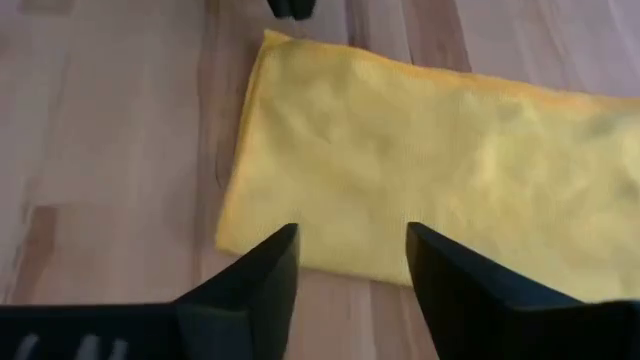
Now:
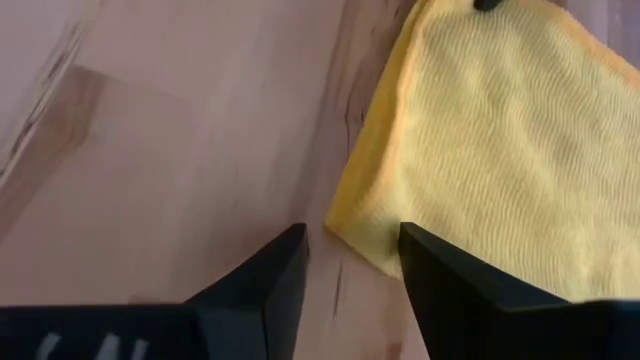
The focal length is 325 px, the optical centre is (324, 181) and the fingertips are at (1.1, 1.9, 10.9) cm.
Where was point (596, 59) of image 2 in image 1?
[397, 72]
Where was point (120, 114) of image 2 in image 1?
[71, 225]
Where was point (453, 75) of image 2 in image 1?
[284, 125]
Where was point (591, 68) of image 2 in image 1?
[394, 79]
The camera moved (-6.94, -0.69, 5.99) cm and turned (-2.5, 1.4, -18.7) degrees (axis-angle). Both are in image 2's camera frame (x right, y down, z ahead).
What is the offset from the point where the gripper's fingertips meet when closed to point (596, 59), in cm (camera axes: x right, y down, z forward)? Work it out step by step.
In image 1: (397, 72)
Lens distortion: small
Without the rotation = (397, 72) rotated by (2.5, -1.4, 18.7) degrees = (423, 85)
Disparity in x = 423 - 596 = -173 px
Pixels from centre = 423 - 324 = 99 px
Depth = (focal length * move right - pixels from centre * move ahead) / disparity = (325 * (-6.94) - 99 * 5.99) / (-173) = (-2255.5 - 593.01) / (-173) = -2848.51 / (-173) = 16.5 cm
Right of the camera ≈ 14.0 cm
Down from the camera ≈ -6.3 cm
From the fingertips = (right, down, depth) - fingertips = (14.0, -6.3, 16.5) - (1.1, 1.9, 10.9) = (12.9, -8.2, 5.6) cm
Would closing now pinch that exact spot? no
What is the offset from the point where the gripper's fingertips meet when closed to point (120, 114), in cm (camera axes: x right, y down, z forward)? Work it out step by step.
In image 1: (71, 225)
Lens distortion: small
Without the rotation = (71, 225) rotated by (2.5, -1.4, 18.7) degrees = (59, 125)
Disparity in x = 59 - 120 = -61 px
Pixels from centre = 59 - 324 = -265 px
Depth = (focal length * move right - pixels from centre * move ahead) / disparity = (325 * (-6.94) - (-265) * 5.99) / (-61) = (-2255.5 - (-1587.35)) / (-61) = -668.15 / (-61) = 11.0 cm
Right of the camera = (x - centre x) * depth / focal length = (120 - 324) * 11.0 / 325 = -6.9 cm
Down from the camera = (y - centre y) * depth / focal length = (114 - 181) * 11.0 / 325 = -2.3 cm
From the fingertips = (right, down, depth) - fingertips = (-6.9, -2.3, 11.0) - (1.1, 1.9, 10.9) = (-8.0, -4.2, 0.1) cm
Would closing now pinch that exact spot? no
